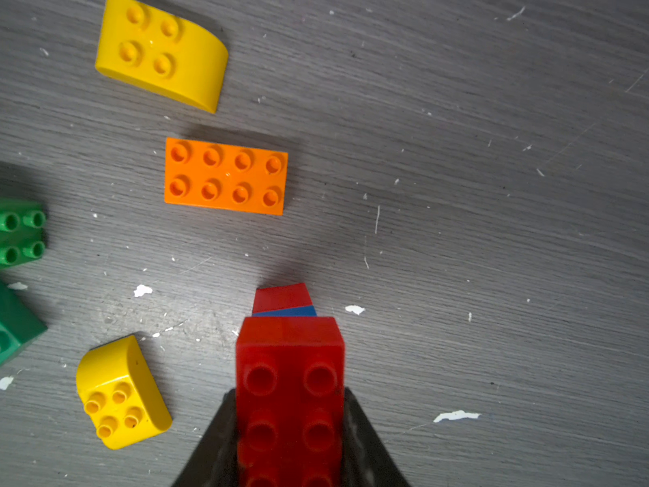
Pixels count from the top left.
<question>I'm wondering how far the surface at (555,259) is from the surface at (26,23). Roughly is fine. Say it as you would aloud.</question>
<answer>thirty-three centimetres</answer>
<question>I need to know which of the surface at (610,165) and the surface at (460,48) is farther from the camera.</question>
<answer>the surface at (610,165)</answer>
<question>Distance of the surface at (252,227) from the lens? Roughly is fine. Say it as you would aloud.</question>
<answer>sixteen centimetres</answer>
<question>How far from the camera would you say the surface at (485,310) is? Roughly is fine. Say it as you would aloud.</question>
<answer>nineteen centimetres</answer>
